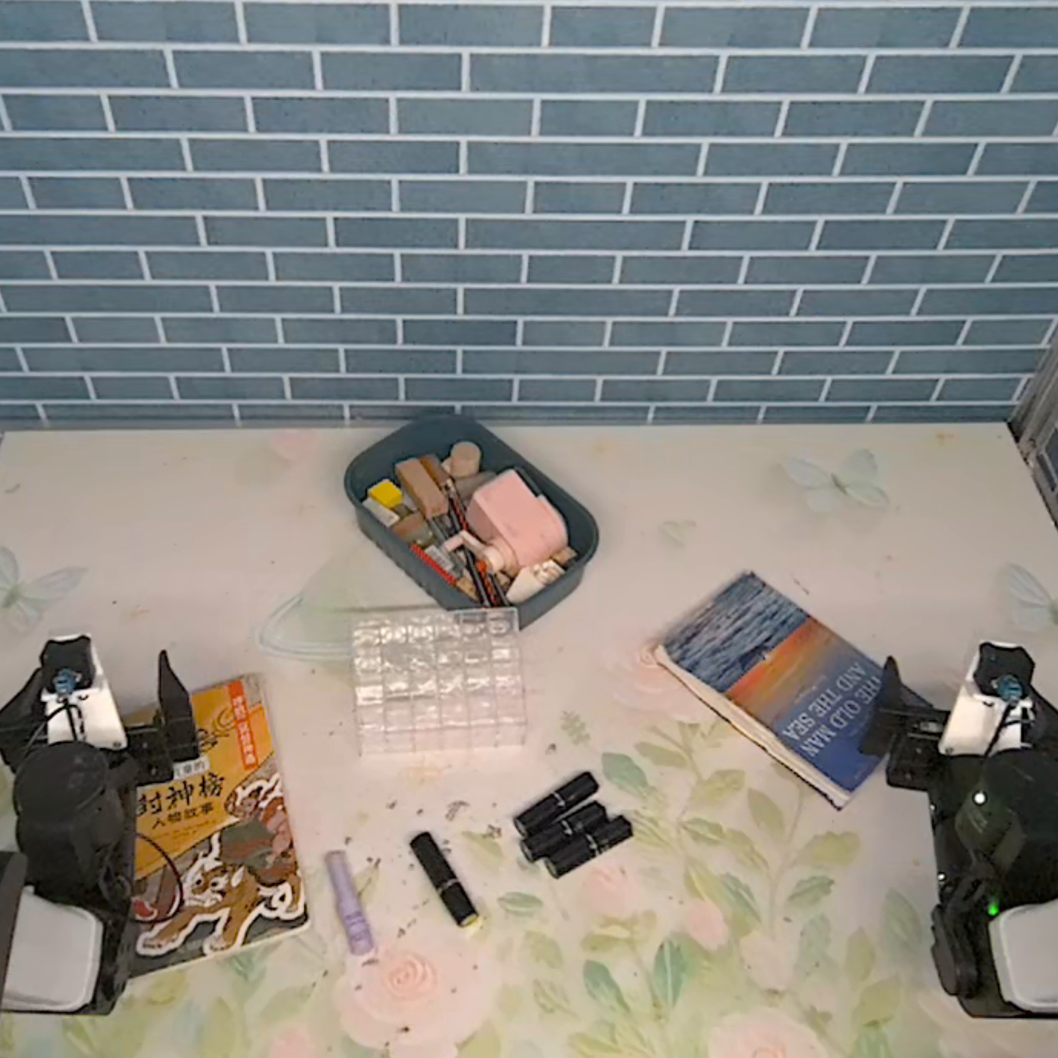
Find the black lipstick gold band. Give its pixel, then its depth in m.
(459, 902), 0.891 m
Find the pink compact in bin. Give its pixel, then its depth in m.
(505, 512), 1.068 m
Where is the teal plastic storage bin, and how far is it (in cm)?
(456, 505), 111.9 cm
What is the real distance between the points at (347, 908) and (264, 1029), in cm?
10.5
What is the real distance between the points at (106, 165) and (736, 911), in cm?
84.3
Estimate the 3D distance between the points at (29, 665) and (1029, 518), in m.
1.013
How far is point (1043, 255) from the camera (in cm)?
110.9
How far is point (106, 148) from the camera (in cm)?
101.1
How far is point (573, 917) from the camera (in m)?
0.897
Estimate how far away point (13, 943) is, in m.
0.516
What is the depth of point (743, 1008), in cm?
85.3
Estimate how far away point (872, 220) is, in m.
1.070
